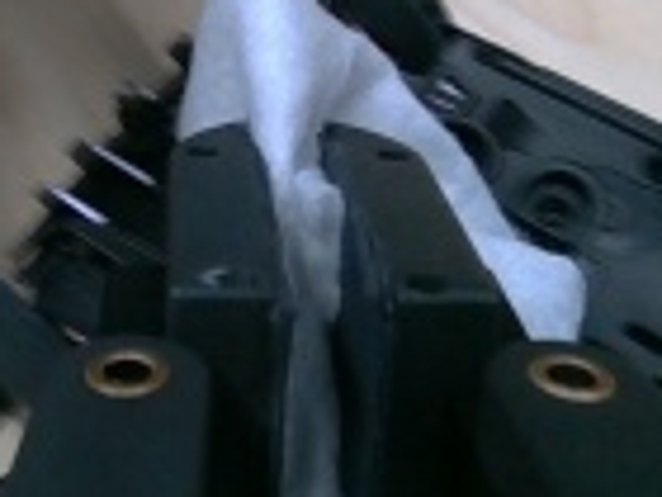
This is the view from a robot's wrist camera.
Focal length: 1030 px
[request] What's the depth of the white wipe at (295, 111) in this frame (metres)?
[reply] Roughly 0.093 m.
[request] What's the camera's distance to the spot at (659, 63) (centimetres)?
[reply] The depth is 18.6 cm.
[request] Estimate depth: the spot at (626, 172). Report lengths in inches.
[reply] 4.6 in or so.
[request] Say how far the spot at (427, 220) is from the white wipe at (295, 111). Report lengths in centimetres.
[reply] I get 1.7 cm.
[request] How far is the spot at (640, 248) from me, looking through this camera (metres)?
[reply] Around 0.110 m.
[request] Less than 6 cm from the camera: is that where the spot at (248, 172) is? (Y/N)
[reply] N.
